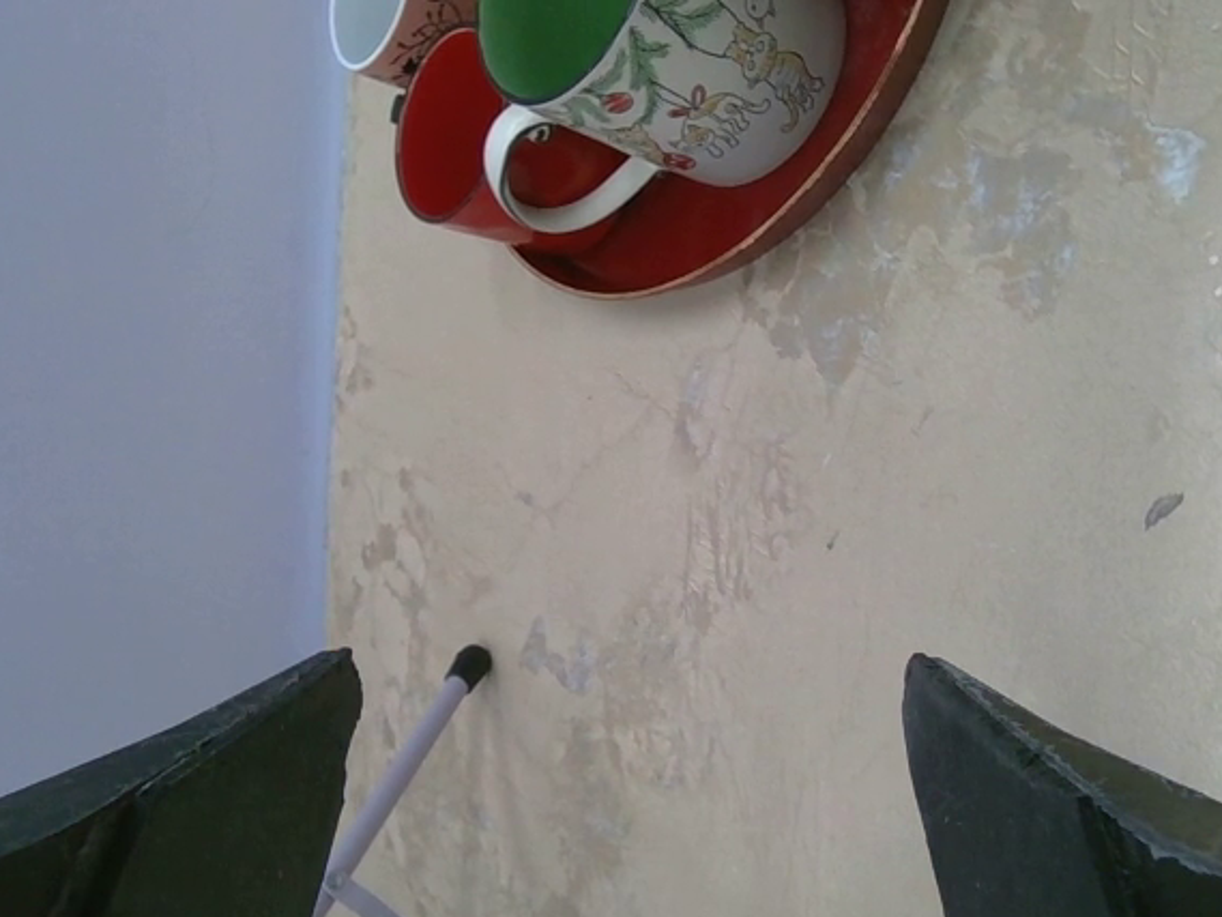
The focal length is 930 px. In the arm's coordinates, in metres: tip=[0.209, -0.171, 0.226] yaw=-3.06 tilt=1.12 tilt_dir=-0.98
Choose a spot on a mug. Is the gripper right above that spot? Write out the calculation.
Mug: at (694, 80)
Where the gripper would land: (1119, 627)
Gap right in the picture ≈ -0.112 m
Gap up in the picture ≈ 0.195 m
Picture right, in the arm's axes = (cos(yaw), sin(yaw)) = (cos(-3.06), sin(-3.06)) = (-0.997, -0.082)
Picture up, in the arm's axes = (-sin(yaw), cos(yaw)) = (0.082, -0.997)
Move = gap right × picture right + gap up × picture up = -0.112 × (-0.997, -0.082) + 0.195 × (0.082, -0.997) = (0.128, -0.185) m
Target = tip + move = (0.209, -0.171) + (0.128, -0.185) = (0.337, -0.356) m
Distance to move = √(0.128² + (-0.185)²) = 0.225 m
Lined up (within 0.02 m)? 0.225 ≥ 0.02, so no
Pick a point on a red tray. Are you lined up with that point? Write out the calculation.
Red tray: at (694, 230)
Where the gripper would land: (1119, 627)
Gap right in the picture ≈ -0.177 m
Gap up in the picture ≈ 0.175 m
Picture right, in the arm's axes = (cos(yaw), sin(yaw)) = (cos(-3.06), sin(-3.06)) = (-0.997, -0.082)
Picture up, in the arm's axes = (-sin(yaw), cos(yaw)) = (0.082, -0.997)
Move = gap right × picture right + gap up × picture up = -0.177 × (-0.997, -0.082) + 0.175 × (0.082, -0.997) = (0.191, -0.160) m
Target = tip + move = (0.209, -0.171) + (0.191, -0.160) = (0.400, -0.331) m
Distance to move = √(0.191² + (-0.160)²) = 0.249 m
Lined up (within 0.02 m)? 0.249 ≥ 0.02, so no
